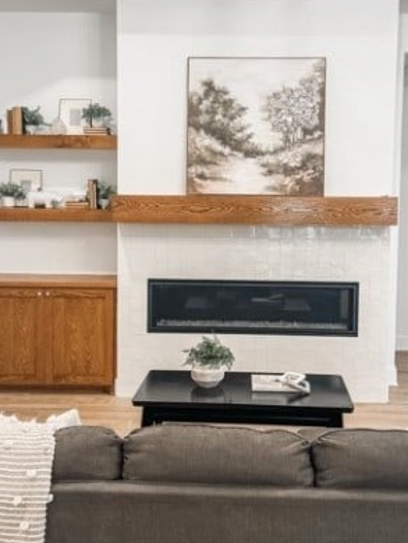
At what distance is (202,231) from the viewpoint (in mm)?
5033

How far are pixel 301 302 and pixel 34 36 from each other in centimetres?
292

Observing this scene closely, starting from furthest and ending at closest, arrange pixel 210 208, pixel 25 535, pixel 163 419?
pixel 210 208
pixel 163 419
pixel 25 535

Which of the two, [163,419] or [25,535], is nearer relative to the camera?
[25,535]

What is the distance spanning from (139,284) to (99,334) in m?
0.47

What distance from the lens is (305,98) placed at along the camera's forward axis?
4.82 metres

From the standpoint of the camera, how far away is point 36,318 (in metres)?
5.07

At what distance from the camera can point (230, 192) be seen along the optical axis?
4.93 m

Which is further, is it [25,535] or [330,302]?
[330,302]

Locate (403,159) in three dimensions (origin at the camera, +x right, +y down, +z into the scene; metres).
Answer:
(1.87, -1.05, 6.36)

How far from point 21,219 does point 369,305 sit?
2.67 m

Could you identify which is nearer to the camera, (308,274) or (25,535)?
(25,535)

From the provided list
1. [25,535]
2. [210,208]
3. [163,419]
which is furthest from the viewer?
[210,208]

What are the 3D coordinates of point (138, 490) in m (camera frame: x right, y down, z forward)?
(-0.17, 0.57, 1.83)

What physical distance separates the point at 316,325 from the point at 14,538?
11.6 ft

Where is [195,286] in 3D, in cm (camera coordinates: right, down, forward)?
(-6, 10, 508)

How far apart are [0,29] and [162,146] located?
1677mm

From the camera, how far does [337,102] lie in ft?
15.9

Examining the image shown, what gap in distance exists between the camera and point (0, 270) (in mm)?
5589

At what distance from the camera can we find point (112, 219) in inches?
203

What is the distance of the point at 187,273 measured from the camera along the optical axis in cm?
508

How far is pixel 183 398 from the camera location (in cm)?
361

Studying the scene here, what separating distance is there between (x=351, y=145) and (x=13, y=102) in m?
2.65
